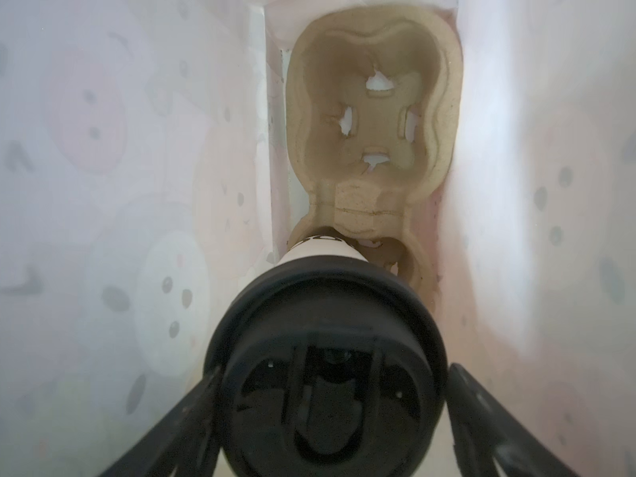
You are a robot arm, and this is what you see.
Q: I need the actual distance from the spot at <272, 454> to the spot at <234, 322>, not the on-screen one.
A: 4.0 centimeters
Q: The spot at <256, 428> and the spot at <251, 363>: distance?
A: 2.1 centimeters
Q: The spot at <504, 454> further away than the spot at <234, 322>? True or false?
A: false
